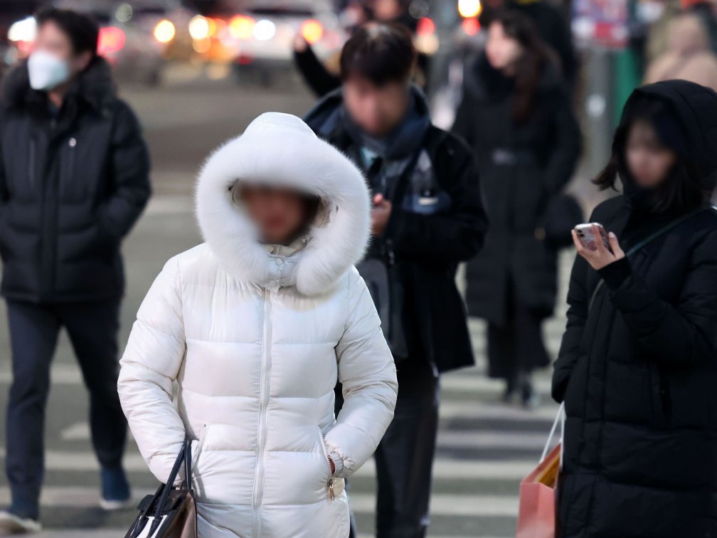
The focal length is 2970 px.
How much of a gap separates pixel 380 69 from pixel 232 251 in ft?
9.66

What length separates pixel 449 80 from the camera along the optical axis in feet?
118

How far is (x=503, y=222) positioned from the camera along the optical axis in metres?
16.4

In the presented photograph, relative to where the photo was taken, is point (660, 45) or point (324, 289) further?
point (660, 45)

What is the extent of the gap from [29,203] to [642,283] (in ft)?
15.4

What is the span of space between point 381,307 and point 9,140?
275cm

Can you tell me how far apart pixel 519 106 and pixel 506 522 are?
3.95m

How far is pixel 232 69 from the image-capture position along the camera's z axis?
7802 cm

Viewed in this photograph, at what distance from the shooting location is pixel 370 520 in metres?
12.6

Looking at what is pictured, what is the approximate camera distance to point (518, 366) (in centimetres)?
1681

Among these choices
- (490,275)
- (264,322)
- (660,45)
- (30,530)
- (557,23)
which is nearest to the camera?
(264,322)

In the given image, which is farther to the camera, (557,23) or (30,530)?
(557,23)

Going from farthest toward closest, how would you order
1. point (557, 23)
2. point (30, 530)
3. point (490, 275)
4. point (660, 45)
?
point (660, 45)
point (557, 23)
point (490, 275)
point (30, 530)

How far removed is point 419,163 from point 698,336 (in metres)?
2.34

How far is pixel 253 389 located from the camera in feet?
22.5

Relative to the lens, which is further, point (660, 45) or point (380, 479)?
point (660, 45)

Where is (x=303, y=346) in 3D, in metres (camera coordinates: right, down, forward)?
(-0.13, 0.18, 6.92)

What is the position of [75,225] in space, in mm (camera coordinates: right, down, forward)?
(-1139, -173, 11968)

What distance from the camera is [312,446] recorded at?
22.8ft

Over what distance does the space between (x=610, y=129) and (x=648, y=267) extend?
2263 cm

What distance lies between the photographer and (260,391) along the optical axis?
686 centimetres

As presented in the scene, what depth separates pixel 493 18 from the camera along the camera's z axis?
1653cm

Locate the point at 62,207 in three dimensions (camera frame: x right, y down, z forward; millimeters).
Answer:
(-1191, -247, 11945)
